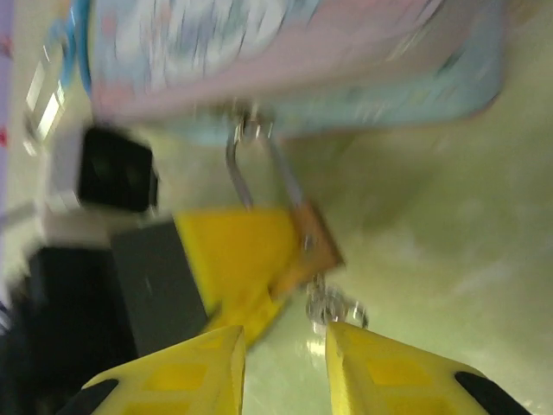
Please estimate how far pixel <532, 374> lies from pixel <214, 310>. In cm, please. About 11.0 cm apart.
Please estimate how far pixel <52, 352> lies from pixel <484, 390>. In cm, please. About 12.4 cm apart.
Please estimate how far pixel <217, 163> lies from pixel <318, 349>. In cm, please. About 13.0 cm apart.
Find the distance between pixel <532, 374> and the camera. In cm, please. Estimated at 11.4 cm.
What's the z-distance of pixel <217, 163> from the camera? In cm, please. Its depth is about 22.4 cm.
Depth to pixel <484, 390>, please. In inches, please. The depth is 2.3 in.
